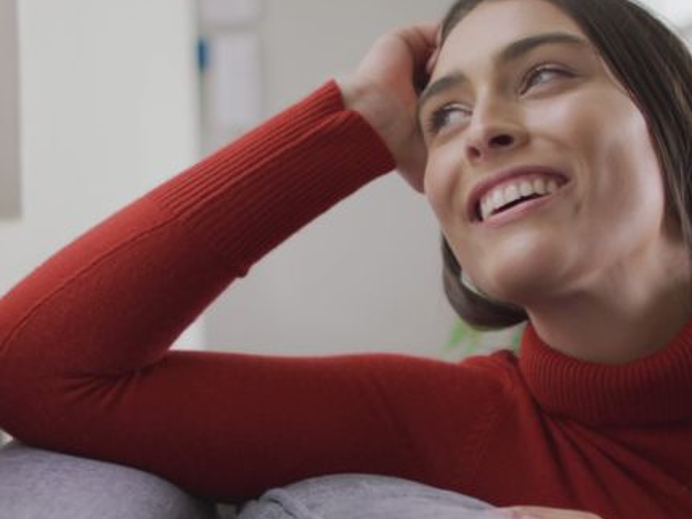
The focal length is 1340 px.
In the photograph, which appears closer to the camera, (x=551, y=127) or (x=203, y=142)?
(x=551, y=127)

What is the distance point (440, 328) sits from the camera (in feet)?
12.6

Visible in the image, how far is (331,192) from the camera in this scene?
1272mm

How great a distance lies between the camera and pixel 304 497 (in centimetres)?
91

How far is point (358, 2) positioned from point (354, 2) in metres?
0.01

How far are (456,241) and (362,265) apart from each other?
2630 mm

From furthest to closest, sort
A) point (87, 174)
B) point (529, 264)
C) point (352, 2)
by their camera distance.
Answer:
point (352, 2), point (87, 174), point (529, 264)

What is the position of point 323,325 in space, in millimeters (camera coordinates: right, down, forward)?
(-64, 189, 3840)

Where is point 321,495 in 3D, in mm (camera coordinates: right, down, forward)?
(-16, 158, 894)

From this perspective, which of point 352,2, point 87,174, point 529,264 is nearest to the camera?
point 529,264

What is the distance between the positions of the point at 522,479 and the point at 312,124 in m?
0.39

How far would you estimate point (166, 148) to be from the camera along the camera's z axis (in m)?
2.51

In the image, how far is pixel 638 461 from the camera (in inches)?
45.8

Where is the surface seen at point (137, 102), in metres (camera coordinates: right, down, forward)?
(-0.34, -0.26, 2.20)

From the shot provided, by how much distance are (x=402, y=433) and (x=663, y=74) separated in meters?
0.39

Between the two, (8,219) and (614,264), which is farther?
(8,219)

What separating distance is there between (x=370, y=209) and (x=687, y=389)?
104 inches

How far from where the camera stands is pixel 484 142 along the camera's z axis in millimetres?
1132

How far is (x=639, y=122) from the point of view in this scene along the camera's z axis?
1153mm

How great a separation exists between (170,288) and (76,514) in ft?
1.14

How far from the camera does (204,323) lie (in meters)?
3.40

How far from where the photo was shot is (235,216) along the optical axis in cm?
122

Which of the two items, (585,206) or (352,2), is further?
(352,2)
